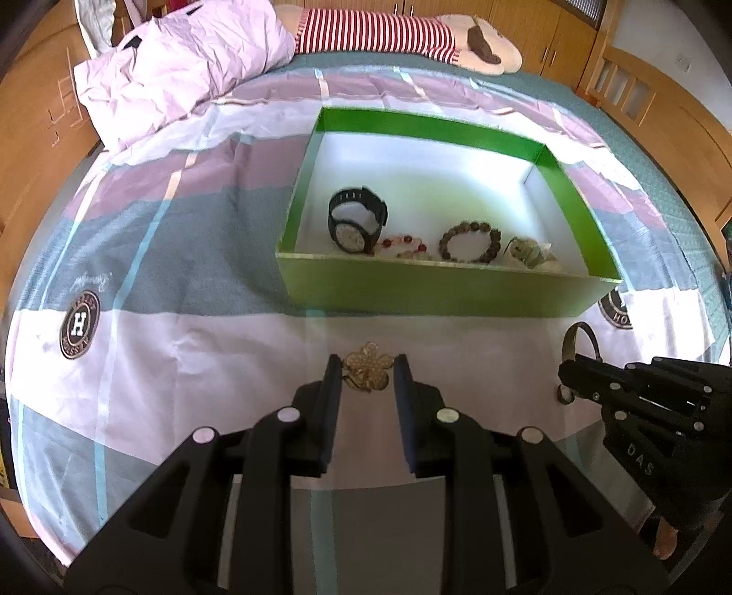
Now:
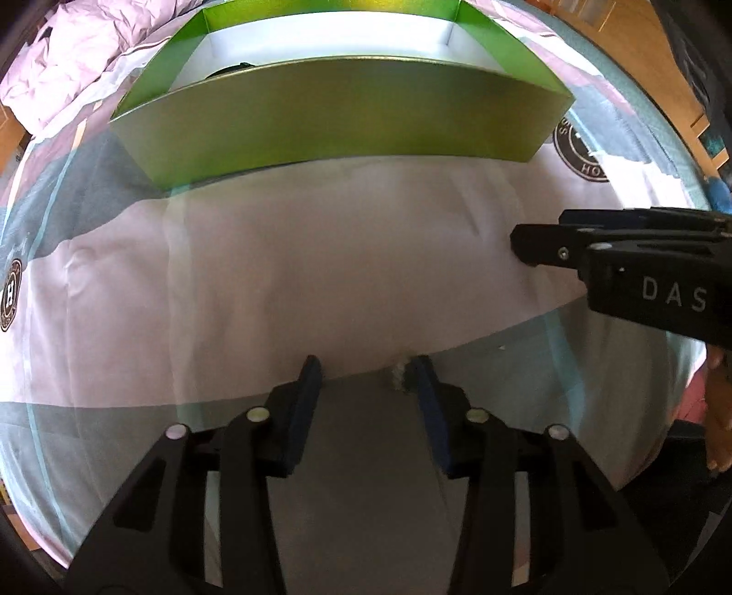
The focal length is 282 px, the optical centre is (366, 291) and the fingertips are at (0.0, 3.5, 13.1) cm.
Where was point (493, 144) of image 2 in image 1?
[552, 310]
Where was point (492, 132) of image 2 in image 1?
[556, 305]
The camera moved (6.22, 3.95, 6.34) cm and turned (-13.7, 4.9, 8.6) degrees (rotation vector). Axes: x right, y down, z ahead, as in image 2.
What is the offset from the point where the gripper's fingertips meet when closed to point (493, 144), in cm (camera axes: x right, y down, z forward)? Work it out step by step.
Match in image 1: (552, 310)
Lens distortion: too large to triangulate
Estimated depth ≈ 15.6 cm
Right of the camera ≈ 8.5 cm
Down from the camera ≈ -9.8 cm
From the fingertips = (right, down, depth) − fingertips = (8.5, -9.8, 15.6) − (0.0, 3.5, 13.1) = (8.5, -13.3, 2.5) cm
Between the fingers? no
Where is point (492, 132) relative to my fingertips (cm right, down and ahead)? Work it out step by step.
Match in image 1: (556, 305)
Lens distortion: too large to triangulate
Estimated depth ≈ 14.4 cm
Right of the camera ≈ 8.0 cm
Down from the camera ≈ -10.1 cm
From the fingertips = (right, down, depth) − fingertips = (8.0, -10.1, 14.4) − (0.0, 3.5, 13.1) = (8.0, -13.6, 1.3) cm
Between the fingers? no
